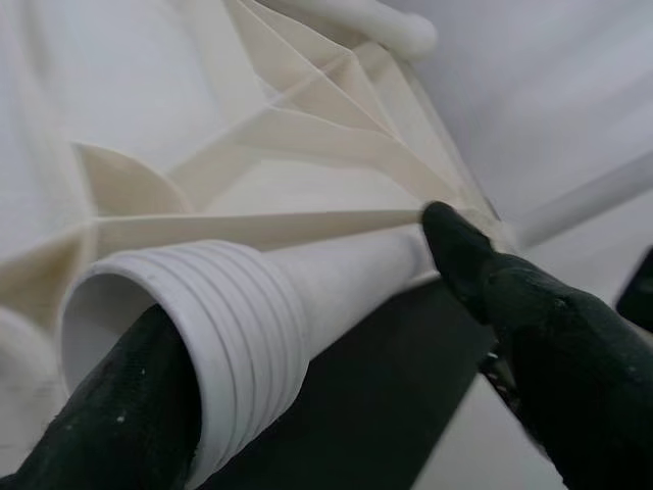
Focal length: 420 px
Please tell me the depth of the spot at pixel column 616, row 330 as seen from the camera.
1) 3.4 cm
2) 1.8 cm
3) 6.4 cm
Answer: 3
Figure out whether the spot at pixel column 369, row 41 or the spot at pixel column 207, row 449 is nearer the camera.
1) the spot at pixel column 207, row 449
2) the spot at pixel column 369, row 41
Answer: 1
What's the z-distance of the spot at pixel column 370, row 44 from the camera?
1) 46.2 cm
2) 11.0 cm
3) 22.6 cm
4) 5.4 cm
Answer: 1
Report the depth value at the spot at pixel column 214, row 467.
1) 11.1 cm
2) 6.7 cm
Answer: 2
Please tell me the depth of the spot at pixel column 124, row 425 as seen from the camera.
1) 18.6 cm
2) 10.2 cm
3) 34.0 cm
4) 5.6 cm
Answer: 4
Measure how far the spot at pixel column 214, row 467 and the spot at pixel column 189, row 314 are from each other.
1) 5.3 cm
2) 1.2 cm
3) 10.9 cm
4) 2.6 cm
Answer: 4
